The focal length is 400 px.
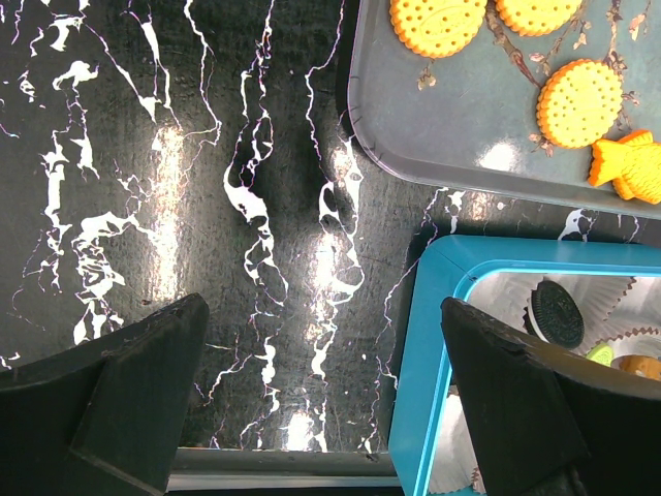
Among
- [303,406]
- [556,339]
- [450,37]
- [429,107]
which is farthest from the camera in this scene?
[303,406]

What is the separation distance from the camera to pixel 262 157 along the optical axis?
0.223 meters

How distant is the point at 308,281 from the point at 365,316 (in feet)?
0.149

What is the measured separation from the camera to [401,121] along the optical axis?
22.4cm

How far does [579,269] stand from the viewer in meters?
0.212

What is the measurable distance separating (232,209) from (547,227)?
20.2 cm

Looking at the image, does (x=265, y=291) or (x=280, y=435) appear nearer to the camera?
(x=265, y=291)

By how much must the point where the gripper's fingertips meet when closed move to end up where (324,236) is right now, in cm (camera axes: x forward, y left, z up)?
(9.3, 0.2, 2.9)

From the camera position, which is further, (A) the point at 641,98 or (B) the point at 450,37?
(A) the point at 641,98

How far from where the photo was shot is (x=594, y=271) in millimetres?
210

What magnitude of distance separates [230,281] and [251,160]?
0.239ft

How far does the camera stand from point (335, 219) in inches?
9.46

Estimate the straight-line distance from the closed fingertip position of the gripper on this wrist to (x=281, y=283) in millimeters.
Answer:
102

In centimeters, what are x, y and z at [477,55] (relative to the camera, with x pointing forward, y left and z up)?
(21.8, -8.0, 10.7)

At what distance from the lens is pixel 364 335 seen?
267 millimetres

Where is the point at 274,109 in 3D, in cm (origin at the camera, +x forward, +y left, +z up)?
(21.6, 3.1, 7.7)

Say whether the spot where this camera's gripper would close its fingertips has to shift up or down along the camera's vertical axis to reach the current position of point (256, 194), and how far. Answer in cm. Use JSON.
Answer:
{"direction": "up", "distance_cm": 5.2}

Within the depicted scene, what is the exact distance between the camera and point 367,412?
287 millimetres

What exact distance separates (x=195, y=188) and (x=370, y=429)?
0.677ft

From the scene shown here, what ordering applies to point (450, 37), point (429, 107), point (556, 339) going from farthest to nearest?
point (556, 339), point (429, 107), point (450, 37)

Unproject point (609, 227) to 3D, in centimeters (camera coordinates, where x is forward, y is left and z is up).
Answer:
(27.2, -19.0, 1.6)

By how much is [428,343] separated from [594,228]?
14.4cm

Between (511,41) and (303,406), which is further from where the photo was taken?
(303,406)

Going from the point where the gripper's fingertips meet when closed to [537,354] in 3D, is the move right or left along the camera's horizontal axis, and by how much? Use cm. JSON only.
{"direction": "right", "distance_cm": 4.9}

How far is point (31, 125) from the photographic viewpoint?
0.659 ft

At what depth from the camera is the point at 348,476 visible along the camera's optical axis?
0.309 metres

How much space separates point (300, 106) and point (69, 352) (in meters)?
0.169
